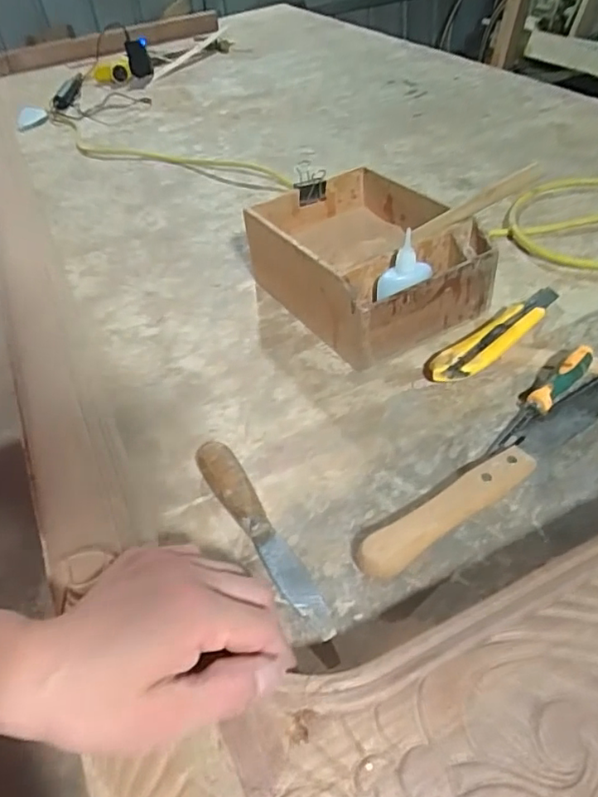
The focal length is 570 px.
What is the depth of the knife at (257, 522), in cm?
38.7
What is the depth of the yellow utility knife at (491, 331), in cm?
50.8
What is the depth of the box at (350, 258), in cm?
56.2
